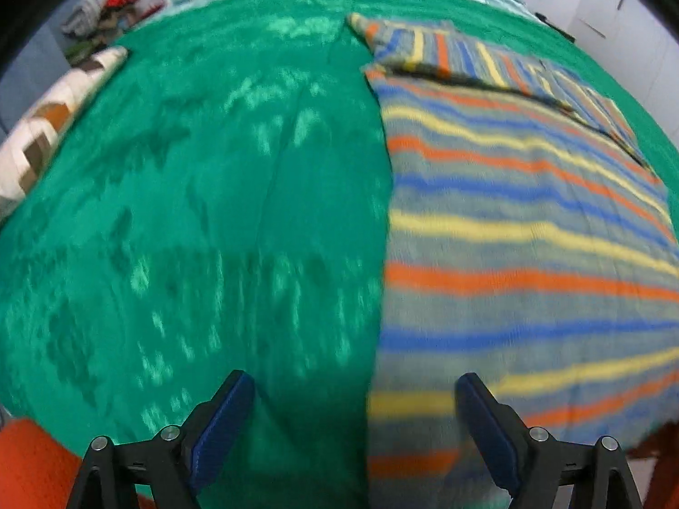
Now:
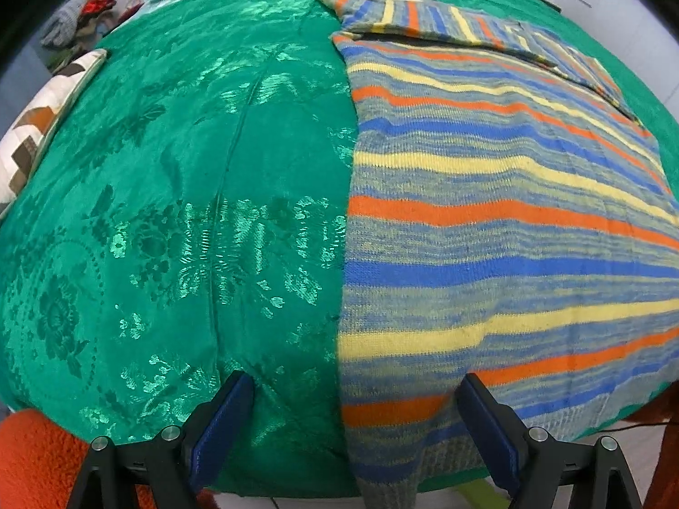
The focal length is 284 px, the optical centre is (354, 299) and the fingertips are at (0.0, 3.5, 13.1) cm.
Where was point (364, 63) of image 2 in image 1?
[399, 108]
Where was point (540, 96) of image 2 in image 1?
[563, 150]
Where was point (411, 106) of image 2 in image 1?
[445, 160]
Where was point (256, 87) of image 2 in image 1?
[290, 126]
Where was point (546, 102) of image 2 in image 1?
[568, 157]
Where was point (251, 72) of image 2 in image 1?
[283, 104]
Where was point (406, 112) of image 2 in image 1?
[440, 167]
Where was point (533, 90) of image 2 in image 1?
[557, 143]
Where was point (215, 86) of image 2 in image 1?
[246, 116]
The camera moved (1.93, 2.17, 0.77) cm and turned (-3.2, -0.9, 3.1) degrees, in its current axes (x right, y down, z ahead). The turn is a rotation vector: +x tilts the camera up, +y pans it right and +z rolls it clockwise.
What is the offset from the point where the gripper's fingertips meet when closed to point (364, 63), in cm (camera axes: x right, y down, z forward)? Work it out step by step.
Same point in image 1: (399, 108)
Lens distortion: too large to triangulate
Depth by eye ≈ 14.5 cm
Right of the camera ≈ 0.7 cm
Down from the camera ≈ -16.3 cm
From the fingertips = (right, down, depth) - fingertips = (0.7, -16.3, 14.5) - (0.0, 3.5, 13.1) = (0.7, -19.8, 1.4) cm
Would the fingertips close on that exact spot? no
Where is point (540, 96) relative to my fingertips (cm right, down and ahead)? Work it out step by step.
Same point in image 1: (563, 150)
Lens distortion: too large to triangulate
Depth by eye ≈ 15.4 cm
Right of the camera ≈ 15.9 cm
Down from the camera ≈ -17.4 cm
From the fingertips = (right, down, depth) - fingertips = (15.9, -17.4, 15.4) - (0.0, 3.5, 13.1) = (15.9, -20.9, 2.3) cm
Would the fingertips close on that exact spot? no
